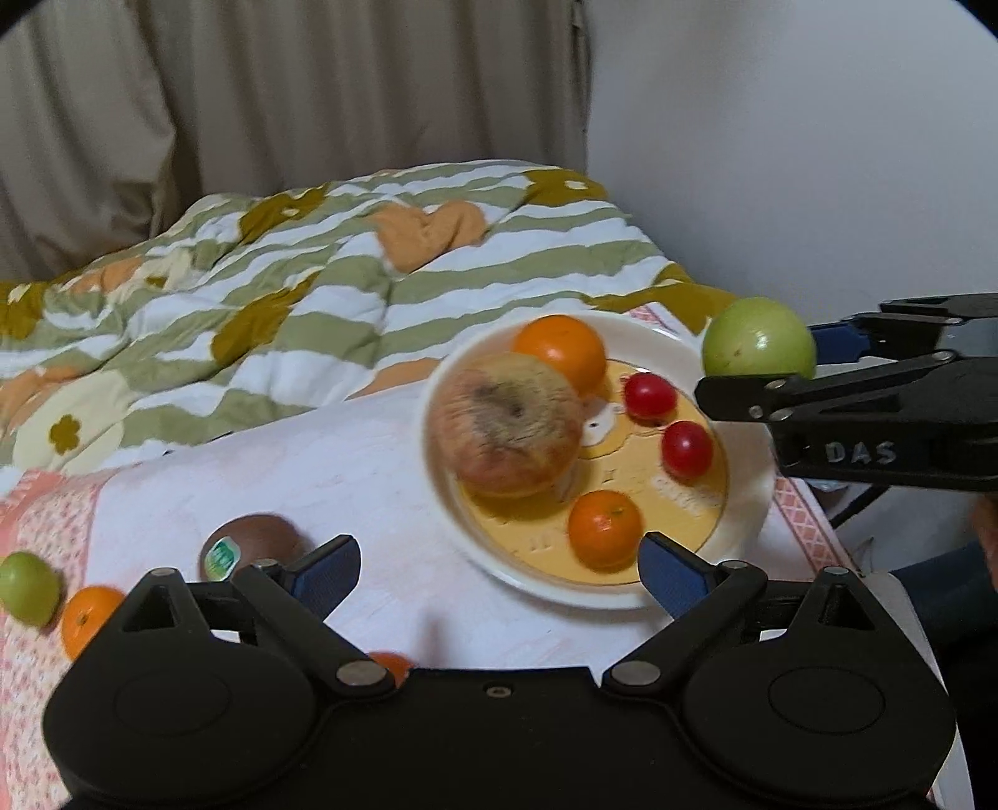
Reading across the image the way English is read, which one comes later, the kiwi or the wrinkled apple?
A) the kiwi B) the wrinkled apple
B

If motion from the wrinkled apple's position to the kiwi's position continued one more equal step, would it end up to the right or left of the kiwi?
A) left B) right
A

